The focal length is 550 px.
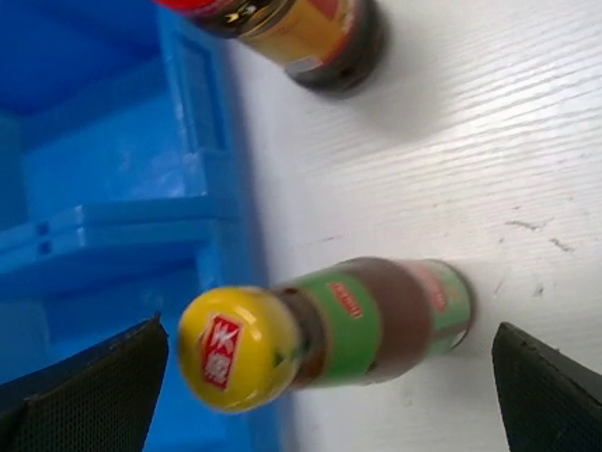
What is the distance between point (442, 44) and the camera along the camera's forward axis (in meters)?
0.312

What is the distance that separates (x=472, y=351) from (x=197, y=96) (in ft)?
0.716

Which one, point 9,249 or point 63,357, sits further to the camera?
point 63,357

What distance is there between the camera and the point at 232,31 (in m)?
0.252

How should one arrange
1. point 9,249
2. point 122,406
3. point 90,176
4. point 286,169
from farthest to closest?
point 90,176 > point 286,169 > point 9,249 > point 122,406

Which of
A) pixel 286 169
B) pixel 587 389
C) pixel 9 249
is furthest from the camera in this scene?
pixel 286 169

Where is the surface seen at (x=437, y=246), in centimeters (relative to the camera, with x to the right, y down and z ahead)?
(7.7, 1.1, 30.5)

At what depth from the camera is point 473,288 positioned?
29.3cm

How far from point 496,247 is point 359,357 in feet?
0.451

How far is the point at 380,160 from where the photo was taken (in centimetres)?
32.6

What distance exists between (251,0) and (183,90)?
0.113 m

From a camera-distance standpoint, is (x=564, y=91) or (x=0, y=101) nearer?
(x=564, y=91)

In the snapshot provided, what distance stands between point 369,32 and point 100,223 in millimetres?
176

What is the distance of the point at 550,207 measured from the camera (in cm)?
27.6

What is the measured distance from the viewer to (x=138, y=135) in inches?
16.60

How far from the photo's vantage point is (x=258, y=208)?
36.7 centimetres

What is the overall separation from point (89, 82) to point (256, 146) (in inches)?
6.28

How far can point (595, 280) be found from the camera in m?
0.262

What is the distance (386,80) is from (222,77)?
12.0 cm

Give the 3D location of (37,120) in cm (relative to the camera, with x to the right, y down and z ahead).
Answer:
(-21.5, -8.6, 47.8)

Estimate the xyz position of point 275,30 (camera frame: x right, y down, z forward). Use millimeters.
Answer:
(-11, -88, 260)

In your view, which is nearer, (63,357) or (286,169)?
(286,169)

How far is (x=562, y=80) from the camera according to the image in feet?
0.912
